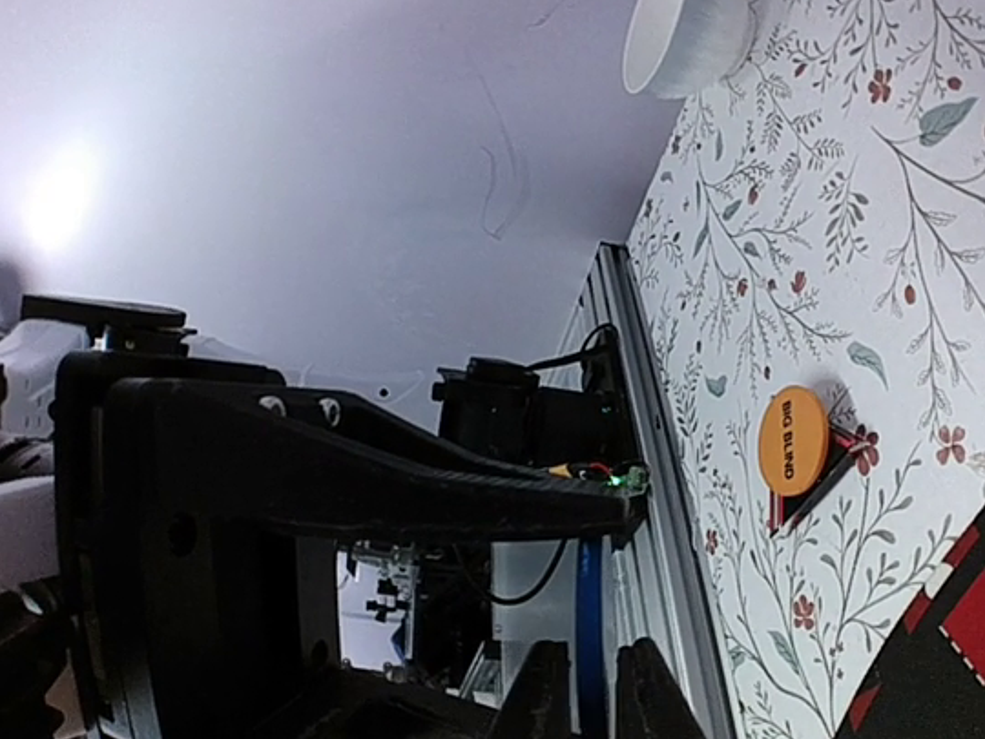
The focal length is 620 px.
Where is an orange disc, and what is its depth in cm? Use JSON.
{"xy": [794, 442], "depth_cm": 25.6}
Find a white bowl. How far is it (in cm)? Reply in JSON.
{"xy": [690, 17], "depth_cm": 33.5}
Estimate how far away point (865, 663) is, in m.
0.199
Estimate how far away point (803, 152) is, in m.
0.307
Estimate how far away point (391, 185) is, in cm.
58.2
